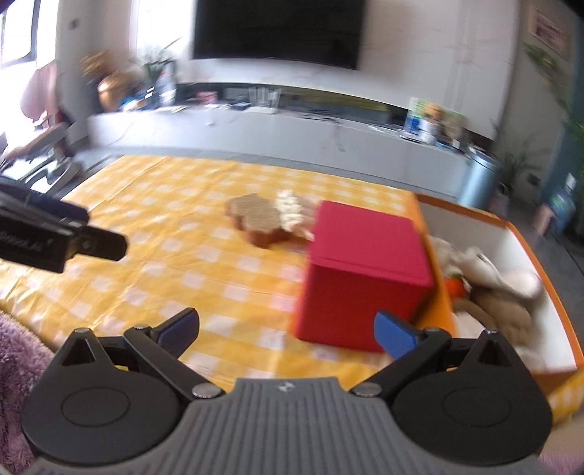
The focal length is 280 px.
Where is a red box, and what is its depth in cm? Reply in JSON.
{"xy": [369, 264], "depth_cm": 23.1}
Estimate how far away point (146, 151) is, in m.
1.798
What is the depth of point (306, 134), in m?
1.646
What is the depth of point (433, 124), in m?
1.526
